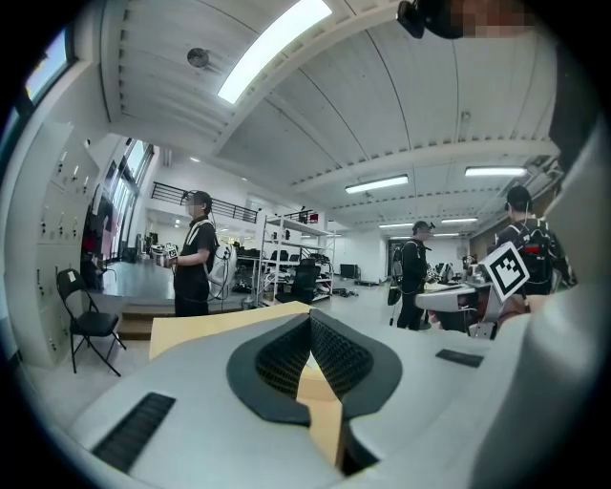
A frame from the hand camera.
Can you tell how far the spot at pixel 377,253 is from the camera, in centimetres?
about 516.0 centimetres
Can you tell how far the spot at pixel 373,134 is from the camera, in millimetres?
about 1570 millimetres
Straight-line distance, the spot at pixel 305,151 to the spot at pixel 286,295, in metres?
about 2.361 metres
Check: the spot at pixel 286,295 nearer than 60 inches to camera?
no
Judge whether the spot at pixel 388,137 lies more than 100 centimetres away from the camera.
yes
